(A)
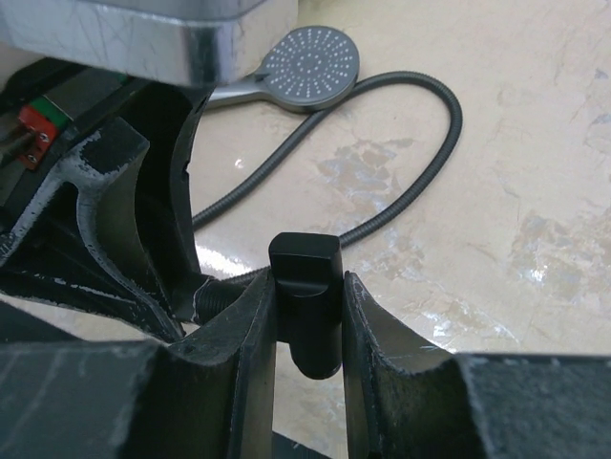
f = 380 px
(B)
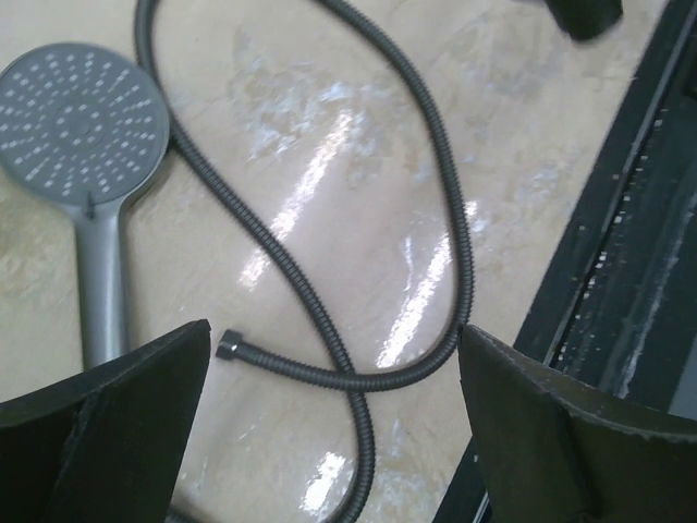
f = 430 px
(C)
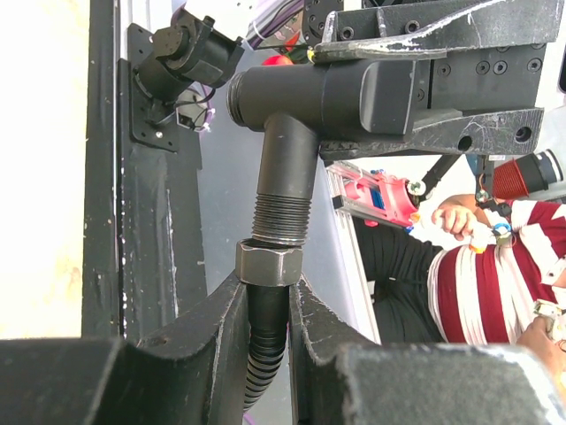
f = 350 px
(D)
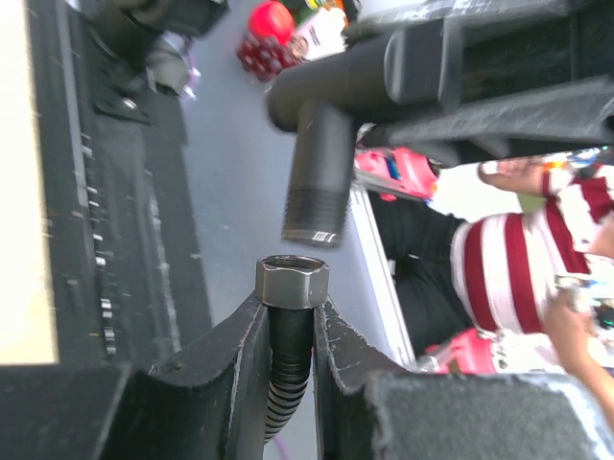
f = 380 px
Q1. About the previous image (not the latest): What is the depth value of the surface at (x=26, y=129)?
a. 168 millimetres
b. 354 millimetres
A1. b

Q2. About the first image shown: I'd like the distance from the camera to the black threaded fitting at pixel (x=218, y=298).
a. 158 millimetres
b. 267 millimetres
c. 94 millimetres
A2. a

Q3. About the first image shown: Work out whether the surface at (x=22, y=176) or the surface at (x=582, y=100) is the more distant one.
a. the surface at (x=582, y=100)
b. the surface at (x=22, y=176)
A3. a

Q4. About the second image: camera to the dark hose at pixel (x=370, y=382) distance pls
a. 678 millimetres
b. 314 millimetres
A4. b

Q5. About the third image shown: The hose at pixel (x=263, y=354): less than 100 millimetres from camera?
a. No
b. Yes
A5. a

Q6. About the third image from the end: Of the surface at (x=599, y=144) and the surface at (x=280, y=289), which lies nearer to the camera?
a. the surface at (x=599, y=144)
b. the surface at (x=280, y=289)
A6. b

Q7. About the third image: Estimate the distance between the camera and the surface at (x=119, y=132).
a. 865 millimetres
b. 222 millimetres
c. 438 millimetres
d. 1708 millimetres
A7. c

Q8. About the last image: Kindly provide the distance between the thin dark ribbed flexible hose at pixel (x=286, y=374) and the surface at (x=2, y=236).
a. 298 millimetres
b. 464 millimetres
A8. a

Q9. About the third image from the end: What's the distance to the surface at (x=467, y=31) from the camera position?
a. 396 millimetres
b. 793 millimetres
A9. a

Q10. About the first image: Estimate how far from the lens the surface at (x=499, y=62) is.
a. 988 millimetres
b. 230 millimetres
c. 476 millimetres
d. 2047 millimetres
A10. c

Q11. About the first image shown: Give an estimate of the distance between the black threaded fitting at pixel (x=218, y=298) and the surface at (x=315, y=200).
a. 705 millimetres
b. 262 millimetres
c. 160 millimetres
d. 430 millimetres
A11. b

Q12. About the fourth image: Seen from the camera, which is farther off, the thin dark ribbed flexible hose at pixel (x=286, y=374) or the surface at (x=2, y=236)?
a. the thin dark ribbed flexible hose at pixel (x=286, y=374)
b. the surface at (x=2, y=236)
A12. b

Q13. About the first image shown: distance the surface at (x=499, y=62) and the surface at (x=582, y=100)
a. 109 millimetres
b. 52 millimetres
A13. a

